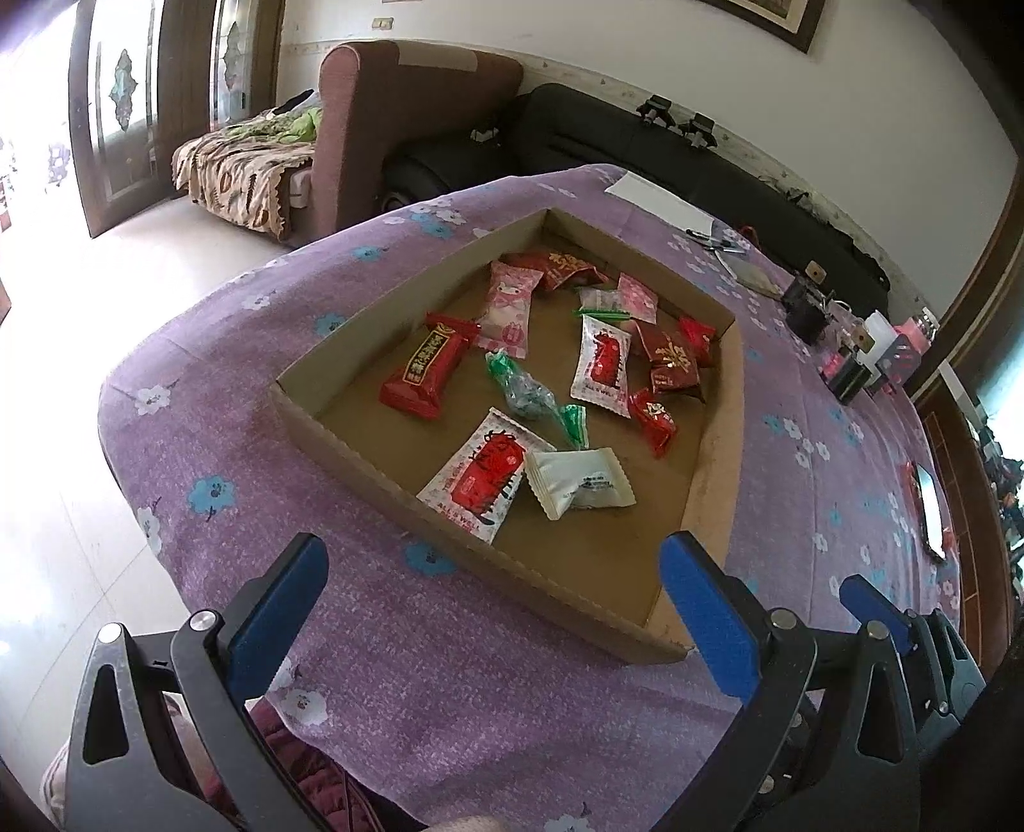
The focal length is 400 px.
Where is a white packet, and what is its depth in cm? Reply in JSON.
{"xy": [579, 480], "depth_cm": 17.3}
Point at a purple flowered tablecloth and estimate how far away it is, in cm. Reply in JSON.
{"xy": [447, 671], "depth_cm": 12.4}
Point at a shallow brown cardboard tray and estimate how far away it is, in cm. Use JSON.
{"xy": [716, 461], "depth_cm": 20.5}
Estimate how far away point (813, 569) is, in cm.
19.8
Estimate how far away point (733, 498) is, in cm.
16.7
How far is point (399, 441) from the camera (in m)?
0.184
